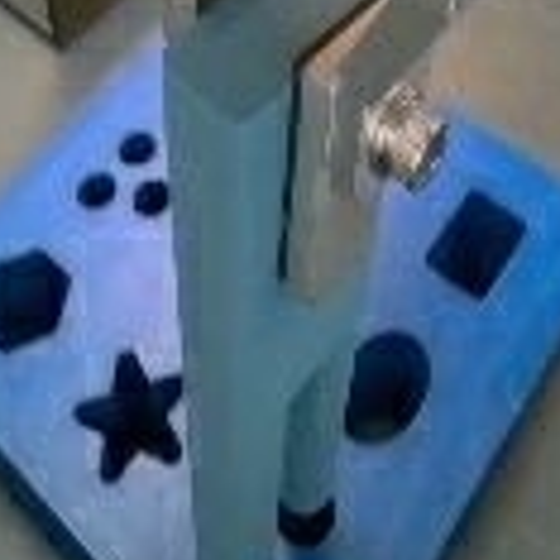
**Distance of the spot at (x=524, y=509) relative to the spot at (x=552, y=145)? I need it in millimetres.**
Approximately 173 mm.

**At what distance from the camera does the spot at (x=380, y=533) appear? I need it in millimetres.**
Looks like 264 mm.

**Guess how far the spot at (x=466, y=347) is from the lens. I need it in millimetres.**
It's roughly 303 mm from the lens.

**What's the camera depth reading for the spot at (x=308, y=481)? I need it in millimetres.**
It's about 232 mm away.

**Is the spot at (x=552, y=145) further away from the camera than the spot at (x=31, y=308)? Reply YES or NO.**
YES

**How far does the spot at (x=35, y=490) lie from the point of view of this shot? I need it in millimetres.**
About 270 mm from the camera.

